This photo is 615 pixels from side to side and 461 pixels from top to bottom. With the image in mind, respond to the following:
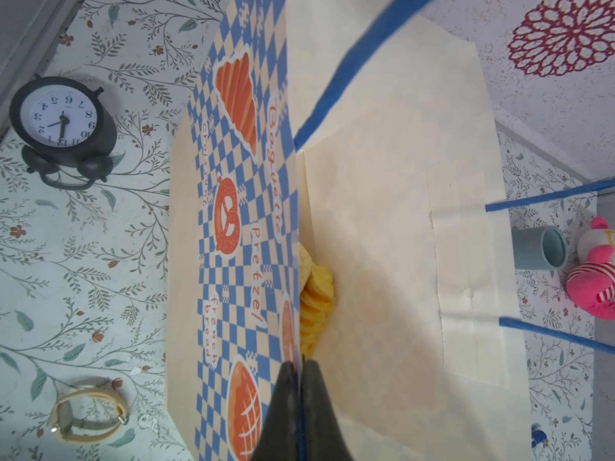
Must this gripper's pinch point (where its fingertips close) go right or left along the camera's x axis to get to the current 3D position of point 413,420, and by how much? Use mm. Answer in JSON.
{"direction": "right", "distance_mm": 84}

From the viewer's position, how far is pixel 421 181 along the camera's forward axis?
0.706ft

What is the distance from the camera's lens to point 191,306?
207 millimetres

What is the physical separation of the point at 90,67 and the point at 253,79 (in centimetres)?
36.7

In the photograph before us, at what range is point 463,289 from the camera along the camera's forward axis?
0.192 metres

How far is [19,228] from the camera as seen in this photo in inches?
11.25

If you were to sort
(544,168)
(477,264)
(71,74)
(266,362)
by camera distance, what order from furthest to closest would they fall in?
(544,168)
(71,74)
(477,264)
(266,362)

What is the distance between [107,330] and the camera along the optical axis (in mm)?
302

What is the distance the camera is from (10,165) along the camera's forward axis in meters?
0.290

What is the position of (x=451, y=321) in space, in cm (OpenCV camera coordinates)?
(10.8, 6.4, 19.7)

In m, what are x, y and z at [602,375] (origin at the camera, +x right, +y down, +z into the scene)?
(0.676, 0.311, 0.610)

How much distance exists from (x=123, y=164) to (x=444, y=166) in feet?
1.208

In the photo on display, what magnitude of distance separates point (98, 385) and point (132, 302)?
0.091 metres

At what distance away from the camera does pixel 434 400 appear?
0.194 m

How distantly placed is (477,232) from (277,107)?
0.557 feet

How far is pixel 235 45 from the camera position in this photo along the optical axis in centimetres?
12.9

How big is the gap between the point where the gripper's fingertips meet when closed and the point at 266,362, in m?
0.018

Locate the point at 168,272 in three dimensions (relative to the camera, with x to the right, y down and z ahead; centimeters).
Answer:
(-15.8, 4.4, 28.8)

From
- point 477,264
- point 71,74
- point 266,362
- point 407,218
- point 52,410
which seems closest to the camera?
point 266,362

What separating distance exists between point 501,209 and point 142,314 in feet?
1.252

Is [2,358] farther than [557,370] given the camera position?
No

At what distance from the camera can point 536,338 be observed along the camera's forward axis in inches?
21.30

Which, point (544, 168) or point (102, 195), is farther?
point (544, 168)

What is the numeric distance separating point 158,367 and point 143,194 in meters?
0.205

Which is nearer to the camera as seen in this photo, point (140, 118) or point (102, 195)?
point (102, 195)

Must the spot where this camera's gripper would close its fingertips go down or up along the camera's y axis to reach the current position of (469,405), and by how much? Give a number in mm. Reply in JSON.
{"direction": "down", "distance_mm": 61}

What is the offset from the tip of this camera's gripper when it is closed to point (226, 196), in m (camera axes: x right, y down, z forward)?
(-0.045, -0.069, 0.057)
